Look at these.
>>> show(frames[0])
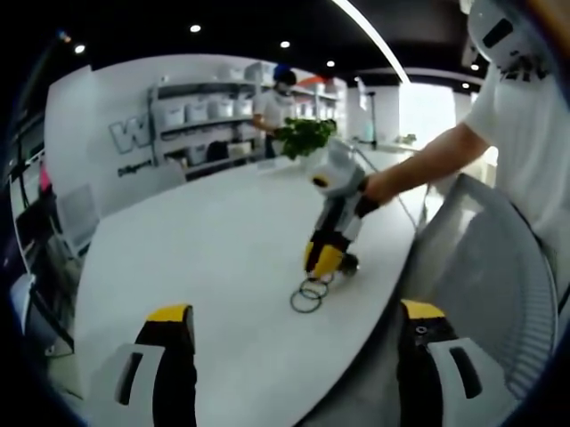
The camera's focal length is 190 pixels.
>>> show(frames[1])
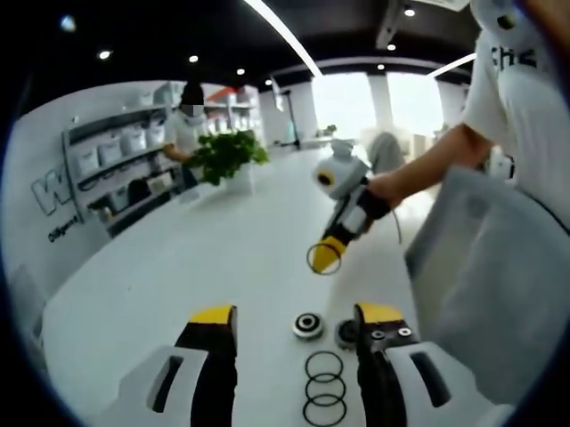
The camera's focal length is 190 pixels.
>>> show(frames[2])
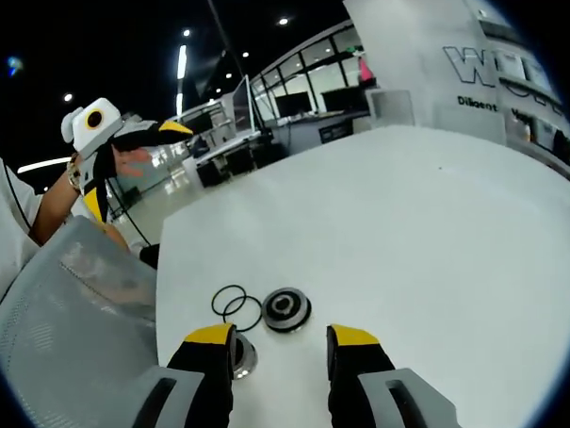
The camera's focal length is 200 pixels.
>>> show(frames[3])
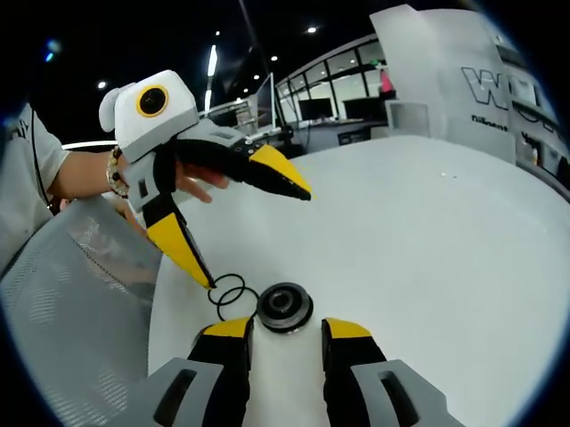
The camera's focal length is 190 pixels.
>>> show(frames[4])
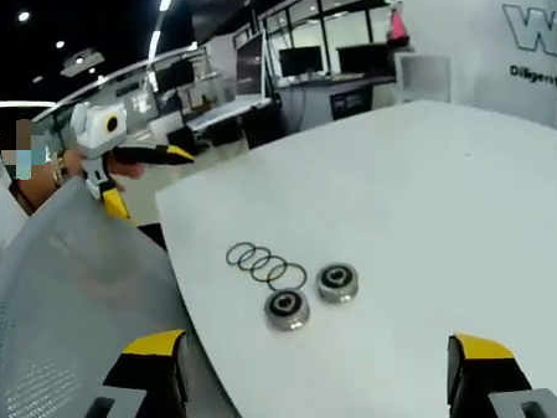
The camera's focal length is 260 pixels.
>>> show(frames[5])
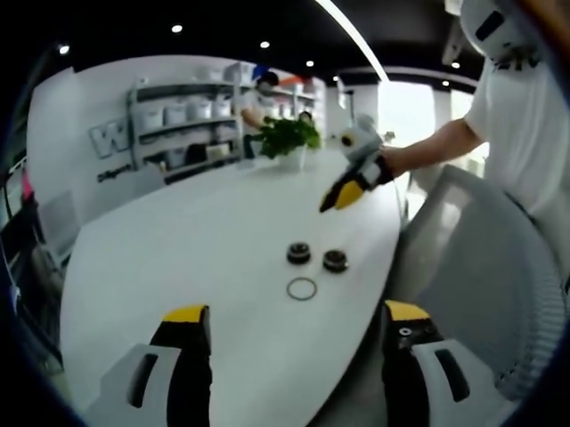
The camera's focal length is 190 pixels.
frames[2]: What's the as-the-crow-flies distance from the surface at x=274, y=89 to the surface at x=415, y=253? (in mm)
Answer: Approx. 5366 millimetres
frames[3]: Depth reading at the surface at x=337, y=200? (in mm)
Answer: Approx. 297 millimetres
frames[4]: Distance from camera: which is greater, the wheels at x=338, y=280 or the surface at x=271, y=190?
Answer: The surface at x=271, y=190
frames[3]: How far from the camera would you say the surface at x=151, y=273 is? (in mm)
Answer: Approx. 246 millimetres
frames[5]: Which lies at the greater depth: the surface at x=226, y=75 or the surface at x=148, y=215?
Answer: The surface at x=226, y=75
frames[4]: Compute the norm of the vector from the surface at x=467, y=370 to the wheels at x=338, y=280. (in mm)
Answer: Approx. 182 millimetres
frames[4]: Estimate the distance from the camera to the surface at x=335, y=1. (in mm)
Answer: Approx. 3001 millimetres
